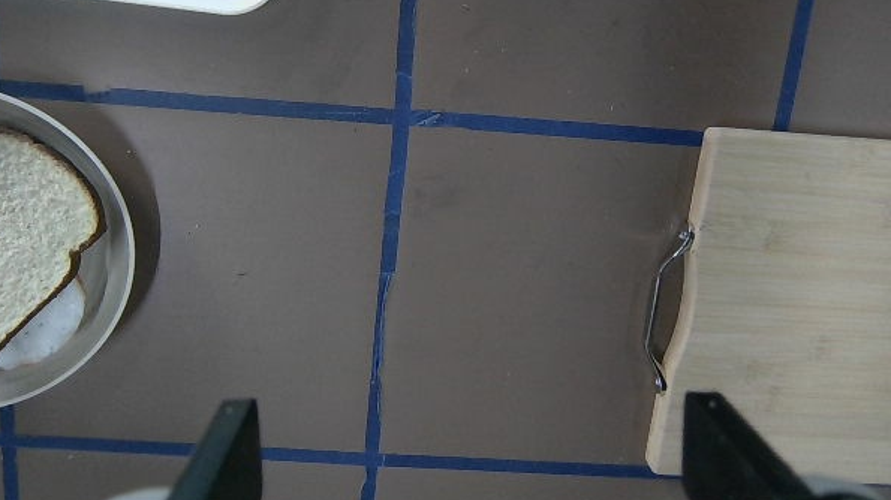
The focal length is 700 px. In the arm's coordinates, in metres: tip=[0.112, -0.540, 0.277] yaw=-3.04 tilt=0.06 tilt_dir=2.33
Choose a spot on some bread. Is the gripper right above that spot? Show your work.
Bread: pixel (17, 213)
Where the gripper would land: (417, 181)
Error right in the picture ≈ -0.238 m
Error up in the picture ≈ -0.010 m
Picture right, in the arm's axes = (cos(yaw), sin(yaw)) = (cos(-3.04), sin(-3.04)) = (-0.995, -0.101)
Picture up, in the arm's axes = (-sin(yaw), cos(yaw)) = (0.101, -0.995)
Move = error right × picture right + error up × picture up = -0.238 × (-0.995, -0.101) + (-0.010) × (0.101, -0.995) = (0.236, 0.034) m
Goal = tip + move = (0.112, -0.540) + (0.236, 0.034) = (0.348, -0.506) m
Length of the move = √(0.236² + 0.034²) = 0.238 m
Lined up (within 0.02 m)? 0.238 ≥ 0.02, so no
